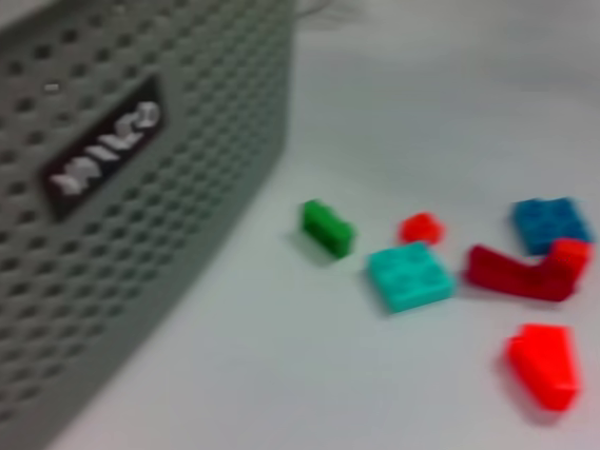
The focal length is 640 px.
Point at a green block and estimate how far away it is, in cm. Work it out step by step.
Pixel: (322, 226)
Edges: (302, 207), (351, 248)
Size in pixels = sqrt((351 - 302)^2 + (248 - 207)^2) = 64 px
Real size ≈ 3.3 cm
Distance = focal length * real size / size in pixels = 640 * 3.3 / 64 = 33.0 cm
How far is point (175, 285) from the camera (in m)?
0.278
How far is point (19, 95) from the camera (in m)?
0.165
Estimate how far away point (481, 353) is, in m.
0.280
